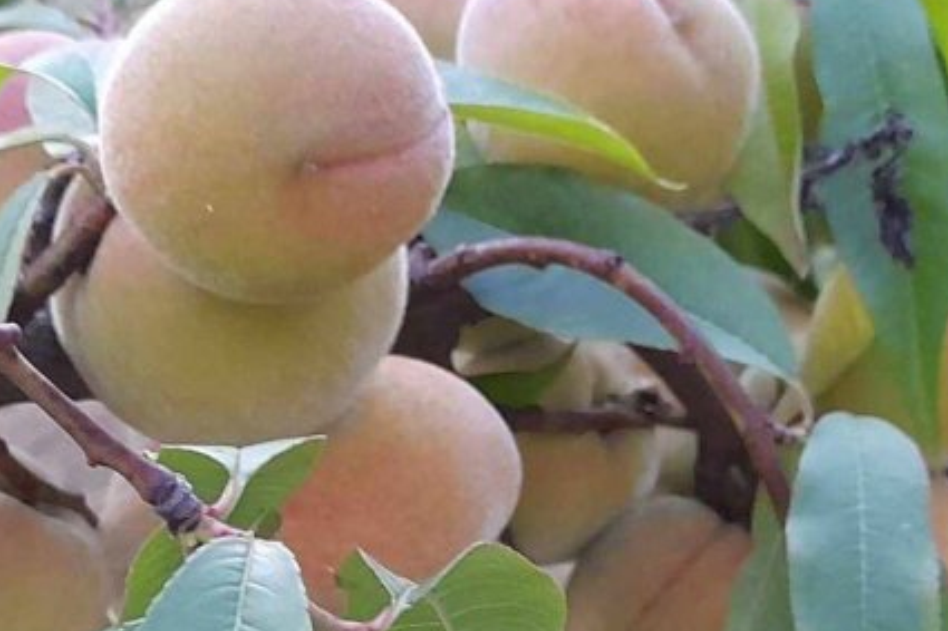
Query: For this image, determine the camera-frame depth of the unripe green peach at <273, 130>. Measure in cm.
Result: 49.4 centimetres.
